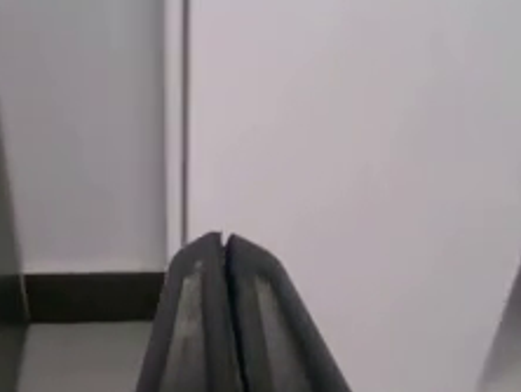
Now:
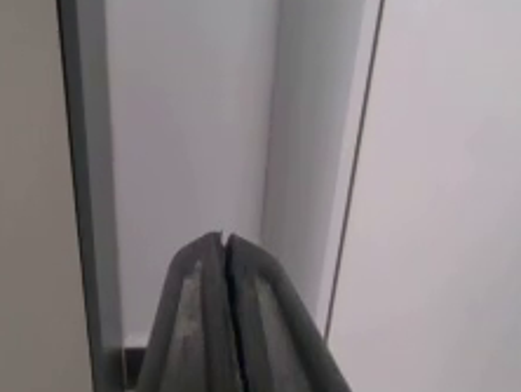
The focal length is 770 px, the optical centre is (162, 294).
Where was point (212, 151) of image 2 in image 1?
[98, 35]
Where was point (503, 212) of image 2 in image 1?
[376, 36]
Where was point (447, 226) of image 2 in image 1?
[310, 57]
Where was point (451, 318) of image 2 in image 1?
[331, 184]
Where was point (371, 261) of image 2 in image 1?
[225, 106]
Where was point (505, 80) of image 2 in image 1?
out of view
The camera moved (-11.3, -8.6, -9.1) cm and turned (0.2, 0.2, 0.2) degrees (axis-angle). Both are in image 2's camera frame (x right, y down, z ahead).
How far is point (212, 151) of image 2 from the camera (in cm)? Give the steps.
Same point in image 1: (98, 35)
Lens distortion: small
Without the rotation = (98, 35) rotated by (-0.2, -0.2, -0.2) degrees = (94, 38)
Shift in x = 94 - 212 = -118 px
Pixels from centre = 94 - 162 = -68 px
Depth = (focal length · move right - pixels from centre · move ahead) / shift = (770 · (-11.3) - (-68) · (-9.1)) / (-118) = (-8701 - 618.8) / (-118) = -9319.8 / (-118) = 79.0 cm
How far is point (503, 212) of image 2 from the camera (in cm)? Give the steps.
Same point in image 1: (376, 36)
Lens distortion: small
Without the rotation = (376, 36) rotated by (-0.2, -0.2, -0.2) degrees = (372, 38)
Shift in y = 38 - 212 = -174 px
Pixels from centre = 38 - 294 = -256 px
Depth = (focal length · move down - pixels from centre · move ahead) / shift = (770 · (-8.6) - (-256) · (-9.1)) / (-174) = (-6622 - 2329.6) / (-174) = -8951.6 / (-174) = 51.4 cm
